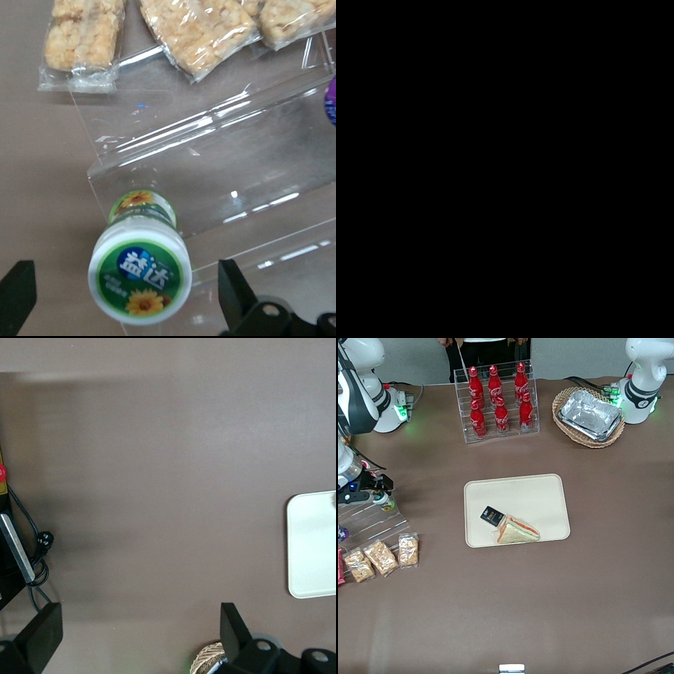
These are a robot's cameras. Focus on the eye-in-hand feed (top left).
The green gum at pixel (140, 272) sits 0.9 centimeters from the gripper's fingertips.
